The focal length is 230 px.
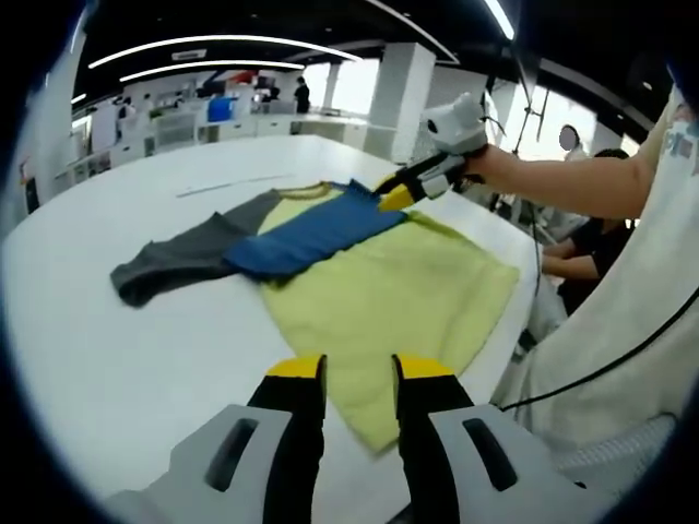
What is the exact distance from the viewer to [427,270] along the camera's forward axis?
312 millimetres

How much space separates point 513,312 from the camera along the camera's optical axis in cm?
27.4

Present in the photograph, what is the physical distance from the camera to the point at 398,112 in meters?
3.590

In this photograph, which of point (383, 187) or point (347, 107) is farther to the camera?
point (347, 107)

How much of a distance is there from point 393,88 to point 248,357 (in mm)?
4648

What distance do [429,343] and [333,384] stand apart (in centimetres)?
10.4

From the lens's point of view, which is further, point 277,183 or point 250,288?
point 277,183

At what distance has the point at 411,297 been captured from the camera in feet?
0.866

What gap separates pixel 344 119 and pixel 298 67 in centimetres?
381.4

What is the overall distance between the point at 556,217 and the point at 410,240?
1.993m

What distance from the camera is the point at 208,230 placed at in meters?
0.290

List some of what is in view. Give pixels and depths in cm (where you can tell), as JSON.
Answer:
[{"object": "yellow template", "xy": [404, 289], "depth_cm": 27.3}, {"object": "white table", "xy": [120, 360]}]

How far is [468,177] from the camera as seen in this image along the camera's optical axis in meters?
0.297

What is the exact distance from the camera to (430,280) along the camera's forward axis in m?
0.297

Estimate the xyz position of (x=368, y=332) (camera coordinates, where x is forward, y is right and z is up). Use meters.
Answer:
(0.216, 0.009, -0.071)

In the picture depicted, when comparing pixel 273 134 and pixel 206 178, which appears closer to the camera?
pixel 206 178

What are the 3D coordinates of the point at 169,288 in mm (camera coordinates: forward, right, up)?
(196, -213, -34)

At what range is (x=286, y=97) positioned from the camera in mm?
4361
